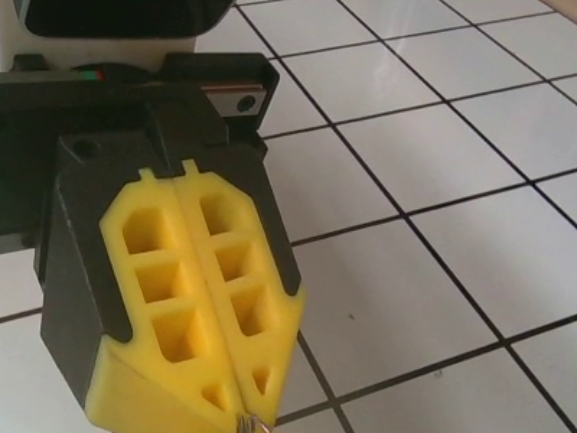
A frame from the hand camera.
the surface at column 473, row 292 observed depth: 328 millimetres
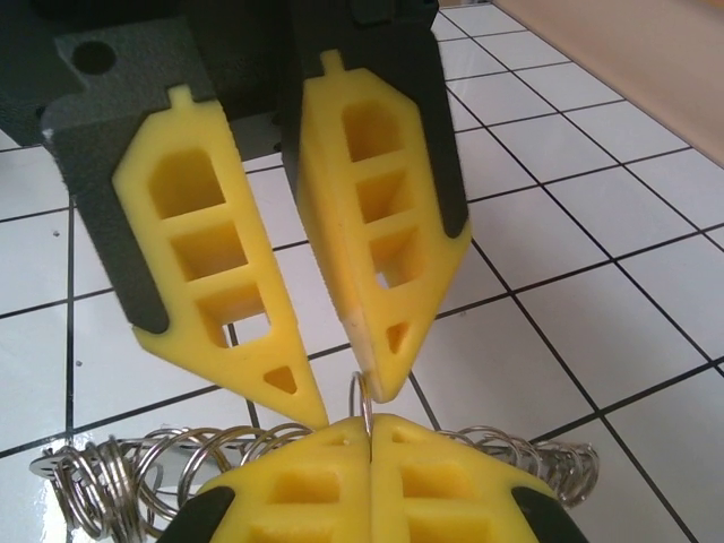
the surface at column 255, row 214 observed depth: 78 millimetres
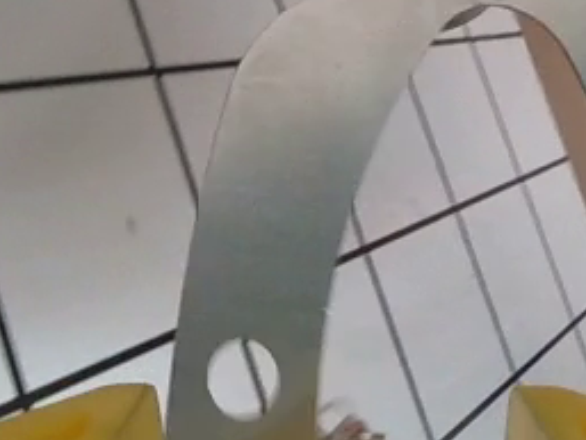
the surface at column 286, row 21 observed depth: 122 millimetres
